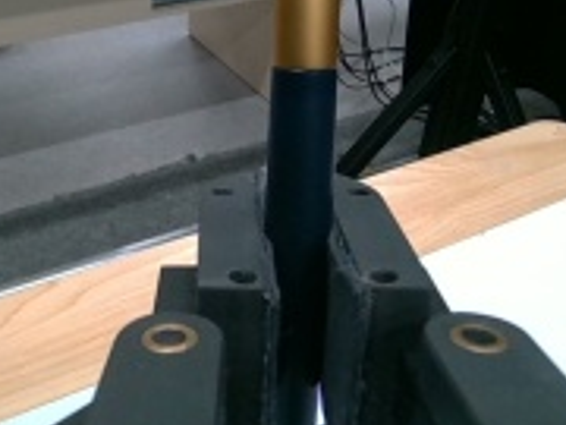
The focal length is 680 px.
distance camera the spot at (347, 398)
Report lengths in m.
0.083m
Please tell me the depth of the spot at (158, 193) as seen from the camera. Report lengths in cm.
141.6cm
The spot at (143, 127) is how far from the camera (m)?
1.617m
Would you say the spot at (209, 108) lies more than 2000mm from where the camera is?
No
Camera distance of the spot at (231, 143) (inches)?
62.4in
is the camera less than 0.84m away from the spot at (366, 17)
No
